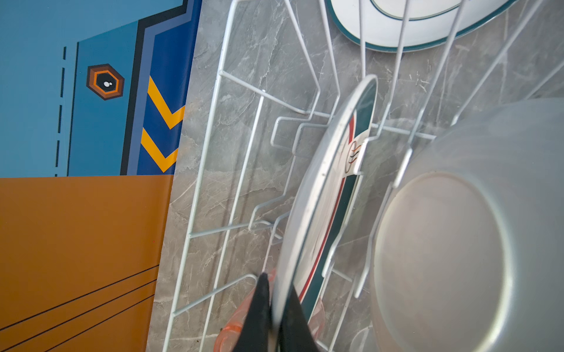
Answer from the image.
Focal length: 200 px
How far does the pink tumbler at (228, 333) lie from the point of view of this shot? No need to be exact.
Estimated at 17 centimeters.
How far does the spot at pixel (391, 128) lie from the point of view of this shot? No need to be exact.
Estimated at 19 centimeters.
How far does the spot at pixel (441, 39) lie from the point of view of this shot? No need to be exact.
Estimated at 17 centimeters.
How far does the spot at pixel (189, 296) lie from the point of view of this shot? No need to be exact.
Estimated at 37 centimeters.
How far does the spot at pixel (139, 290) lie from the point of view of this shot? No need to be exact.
Estimated at 43 centimeters.
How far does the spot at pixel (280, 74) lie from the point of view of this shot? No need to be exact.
Estimated at 27 centimeters.
